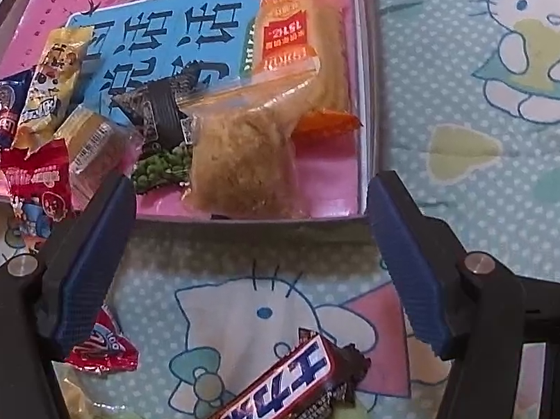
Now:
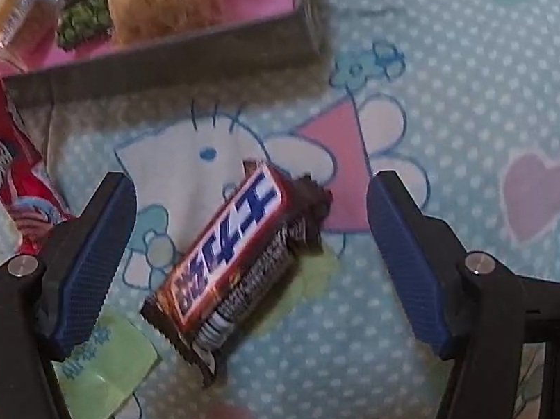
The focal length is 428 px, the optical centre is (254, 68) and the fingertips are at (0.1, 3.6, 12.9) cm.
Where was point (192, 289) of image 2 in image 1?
out of view
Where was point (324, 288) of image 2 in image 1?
out of view
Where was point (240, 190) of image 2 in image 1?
[294, 354]
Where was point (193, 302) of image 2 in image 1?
out of view
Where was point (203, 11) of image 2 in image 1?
[279, 197]
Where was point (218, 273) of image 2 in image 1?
out of view
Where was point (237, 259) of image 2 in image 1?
[286, 410]
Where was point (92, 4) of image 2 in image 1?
[168, 157]
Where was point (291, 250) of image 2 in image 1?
[331, 406]
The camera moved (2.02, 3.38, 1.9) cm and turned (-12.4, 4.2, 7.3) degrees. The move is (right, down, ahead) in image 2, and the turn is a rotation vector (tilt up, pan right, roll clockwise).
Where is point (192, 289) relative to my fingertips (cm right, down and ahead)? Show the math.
In image 1: out of view, so can't triangulate
Depth by eye ≈ 12.3 cm
Right of the camera ≈ -2.0 cm
Down from the camera ≈ 7.1 cm
Offset = (right, down, depth) − fingertips = (-2.0, 7.1, 12.3) − (0.1, 3.6, 12.9) = (-2.1, 3.5, -0.6) cm
Would closing now pinch that exact spot? no
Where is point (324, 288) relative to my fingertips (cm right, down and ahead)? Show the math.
In image 1: out of view, so can't triangulate
Depth by eye ≈ 12.3 cm
Right of the camera ≈ 2.3 cm
Down from the camera ≈ 7.1 cm
Offset = (right, down, depth) − fingertips = (2.3, 7.1, 12.3) − (0.1, 3.6, 12.9) = (2.2, 3.5, -0.6) cm
Would closing now pinch that exact spot? no
